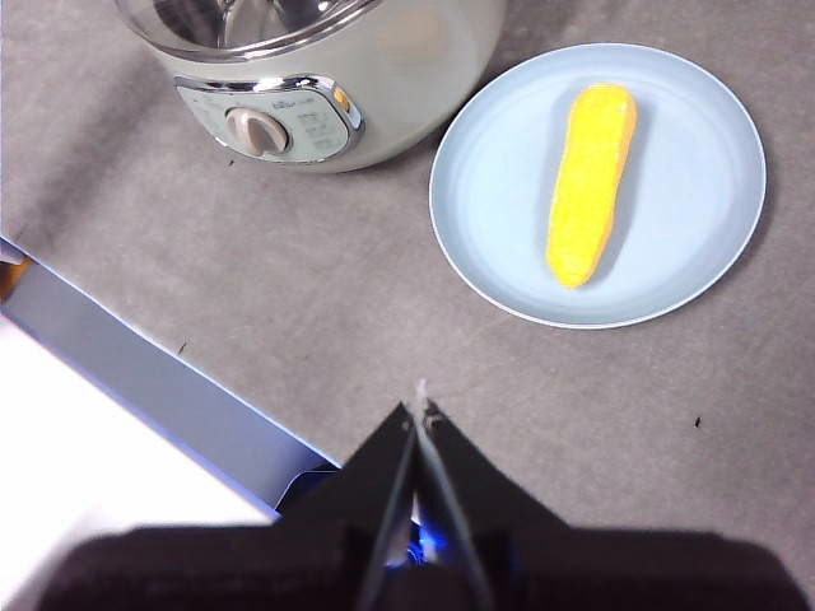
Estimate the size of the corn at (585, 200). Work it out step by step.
Physical size ≈ 13.0 cm
Edges: (568, 287), (609, 85)
Size in pixels = √((609 − 568)² + (287 − 85)²) = 206 px
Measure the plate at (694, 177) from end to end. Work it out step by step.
Physical size ≈ 19.9 cm
Edges: (431, 185), (764, 185)
Size in pixels = 764 − 431 = 333 px
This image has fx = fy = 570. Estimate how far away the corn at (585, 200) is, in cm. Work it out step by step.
Depth = focal length × physical size / size in pixels = 570 × 13.0 / 206 = 36.0 cm
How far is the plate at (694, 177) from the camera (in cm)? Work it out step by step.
Depth = focal length × physical size / size in pixels = 570 × 19.9 / 333 = 34.1 cm
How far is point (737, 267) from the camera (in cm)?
33.9
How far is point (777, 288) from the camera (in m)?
0.331
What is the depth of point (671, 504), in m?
0.309
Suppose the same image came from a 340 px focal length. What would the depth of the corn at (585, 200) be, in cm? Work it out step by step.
Depth = focal length × physical size / size in pixels = 340 × 13.0 / 206 = 21.5 cm
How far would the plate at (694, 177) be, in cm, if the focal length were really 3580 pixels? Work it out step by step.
Depth = focal length × physical size / size in pixels = 3580 × 19.9 / 333 = 213.9 cm
